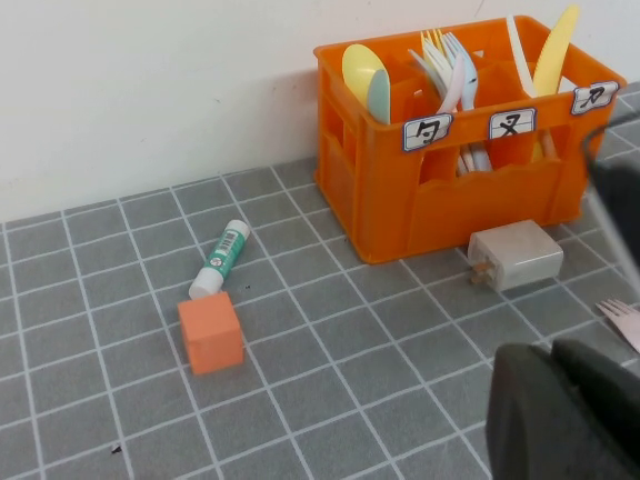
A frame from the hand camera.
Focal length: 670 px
Prompt: If this photo were printed on thin paper and held up to a light, would the white charger block at 522,255 look to the left or right of the yellow spoon at 359,66 when seen from the front?
Response: Right

Prompt: In a horizontally flipped copy of this image, which side of the white charger block at 522,255 would the small orange cube at 209,319 be on, left or right?
Response: Right

Prompt: Which side of the yellow spoon at 359,66 needs a block so the small orange cube at 209,319 can't slide sideways into it, left or right, from the camera's view?
Response: Left

